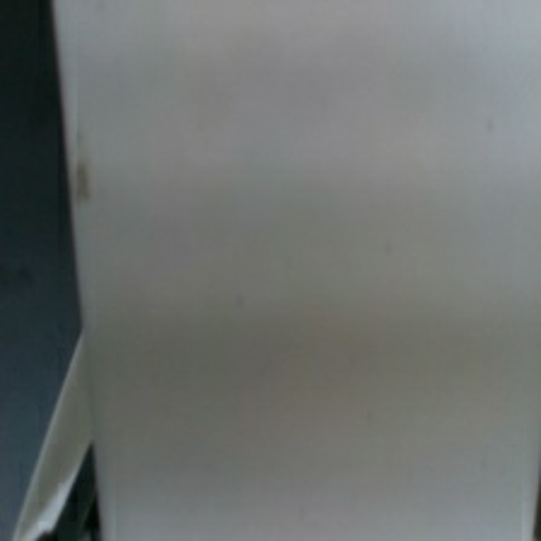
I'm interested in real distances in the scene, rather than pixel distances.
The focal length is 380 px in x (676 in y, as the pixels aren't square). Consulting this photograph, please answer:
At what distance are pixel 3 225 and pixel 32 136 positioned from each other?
32 millimetres

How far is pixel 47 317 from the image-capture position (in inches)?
8.45

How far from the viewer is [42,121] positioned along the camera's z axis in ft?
0.642

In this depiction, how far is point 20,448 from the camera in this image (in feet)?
0.743

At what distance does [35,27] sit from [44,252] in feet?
0.215

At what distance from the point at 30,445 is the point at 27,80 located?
12.0 cm

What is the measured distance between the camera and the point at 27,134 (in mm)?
196

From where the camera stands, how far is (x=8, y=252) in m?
0.205

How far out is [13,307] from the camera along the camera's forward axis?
211 millimetres

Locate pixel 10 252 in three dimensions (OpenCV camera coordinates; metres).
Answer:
(-0.141, -0.004, 0.205)

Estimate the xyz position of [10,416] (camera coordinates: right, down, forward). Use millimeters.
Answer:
(-153, 49, 222)

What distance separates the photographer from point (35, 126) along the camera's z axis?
19.6cm

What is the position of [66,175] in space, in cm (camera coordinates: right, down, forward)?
(-11.0, -2.7, 20.2)

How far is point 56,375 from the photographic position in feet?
0.728

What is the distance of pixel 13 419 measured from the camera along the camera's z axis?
0.223m
